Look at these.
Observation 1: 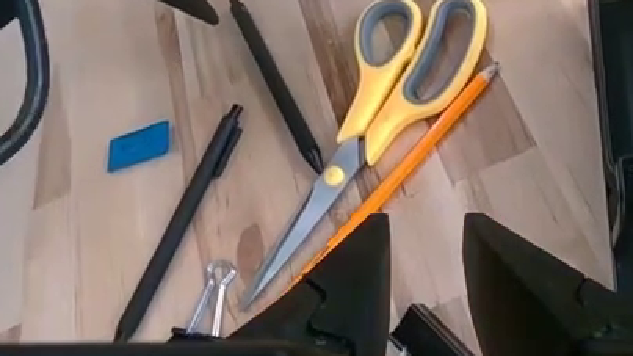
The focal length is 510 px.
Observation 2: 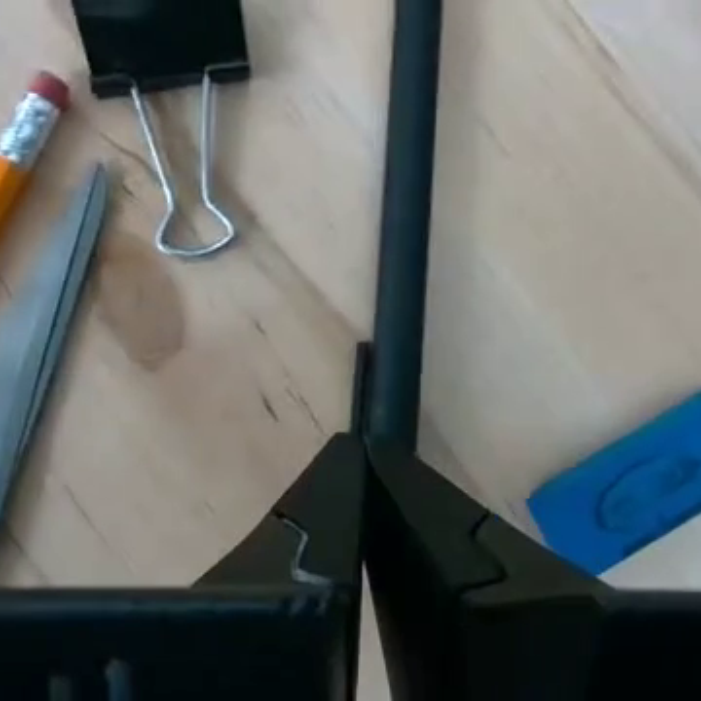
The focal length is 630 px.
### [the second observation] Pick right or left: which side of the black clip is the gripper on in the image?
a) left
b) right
b

